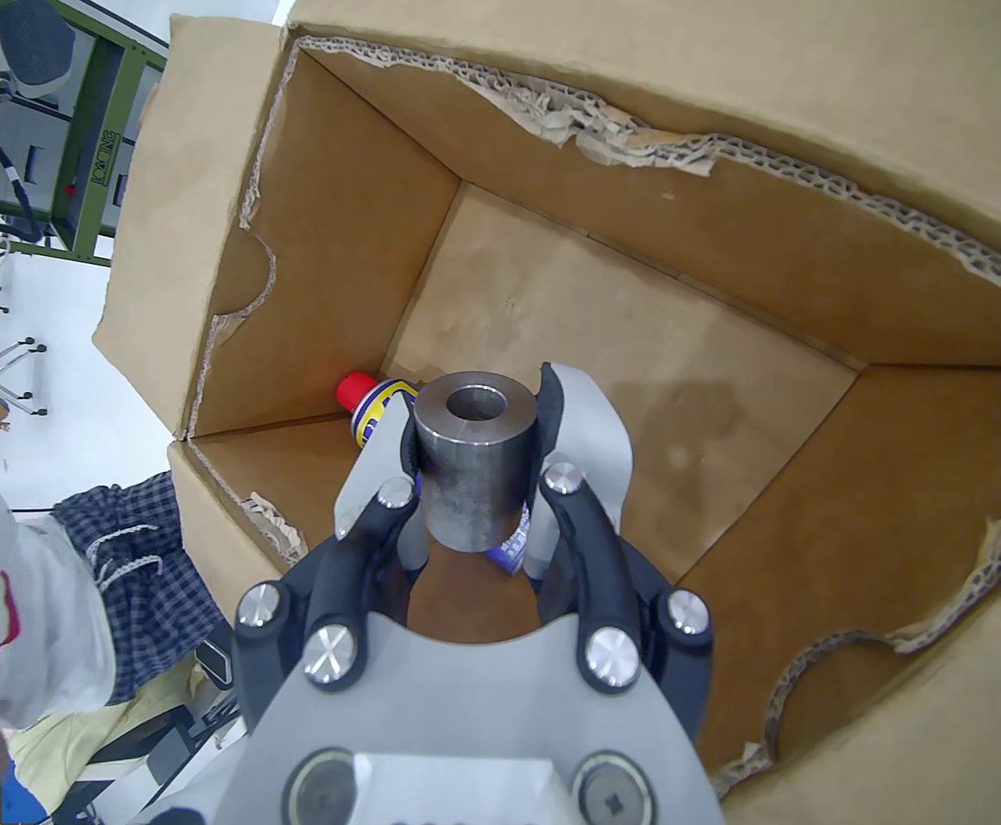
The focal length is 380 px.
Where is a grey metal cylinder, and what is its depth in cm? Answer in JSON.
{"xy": [488, 468], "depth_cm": 10.4}
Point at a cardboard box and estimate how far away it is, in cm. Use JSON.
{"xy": [735, 213], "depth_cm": 11.4}
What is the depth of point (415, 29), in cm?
12.1
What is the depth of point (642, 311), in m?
0.24
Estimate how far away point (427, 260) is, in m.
0.30
